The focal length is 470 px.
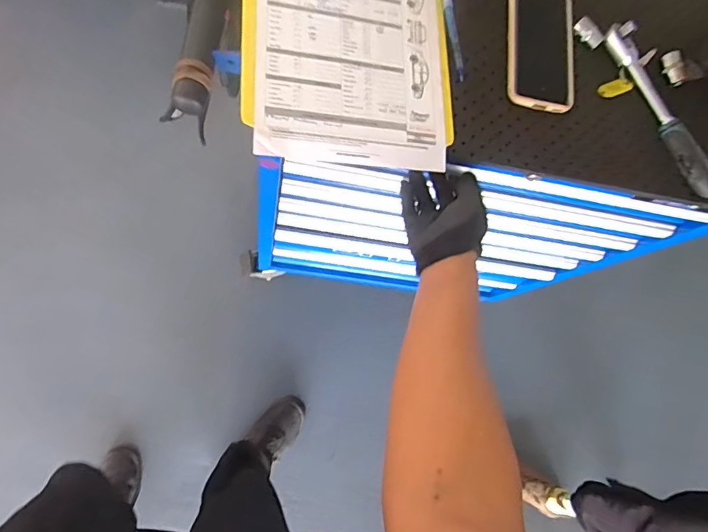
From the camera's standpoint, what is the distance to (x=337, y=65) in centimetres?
51.8

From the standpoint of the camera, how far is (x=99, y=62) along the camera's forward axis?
4.512 feet

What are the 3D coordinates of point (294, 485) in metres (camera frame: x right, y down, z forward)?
(-0.163, 0.604, 1.310)

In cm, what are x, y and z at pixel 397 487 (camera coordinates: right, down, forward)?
(3.2, 16.3, 34.9)

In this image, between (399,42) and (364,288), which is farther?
(364,288)

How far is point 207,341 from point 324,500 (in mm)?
572

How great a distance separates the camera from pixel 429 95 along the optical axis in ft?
1.78

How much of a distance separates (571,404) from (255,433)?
1.03 metres

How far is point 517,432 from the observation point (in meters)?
1.69

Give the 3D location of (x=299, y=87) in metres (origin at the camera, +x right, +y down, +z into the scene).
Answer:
(-0.058, -0.187, 0.500)

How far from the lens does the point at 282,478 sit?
130.9 centimetres

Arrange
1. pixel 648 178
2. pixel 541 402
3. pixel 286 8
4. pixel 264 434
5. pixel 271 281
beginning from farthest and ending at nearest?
1. pixel 541 402
2. pixel 271 281
3. pixel 264 434
4. pixel 648 178
5. pixel 286 8

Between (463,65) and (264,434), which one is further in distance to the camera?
(264,434)

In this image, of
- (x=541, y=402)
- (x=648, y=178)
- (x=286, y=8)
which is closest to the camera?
(x=286, y=8)

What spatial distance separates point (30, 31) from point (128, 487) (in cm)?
127.5

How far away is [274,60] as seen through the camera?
49.7cm

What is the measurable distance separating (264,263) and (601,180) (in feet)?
2.69

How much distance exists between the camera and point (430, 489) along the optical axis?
0.33 m

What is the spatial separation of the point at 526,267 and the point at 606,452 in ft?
2.56

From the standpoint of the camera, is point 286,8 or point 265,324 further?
point 265,324

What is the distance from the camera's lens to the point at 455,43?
56.2 centimetres

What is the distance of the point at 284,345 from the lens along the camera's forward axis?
1426 mm

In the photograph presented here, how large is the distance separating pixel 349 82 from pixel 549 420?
1479 millimetres
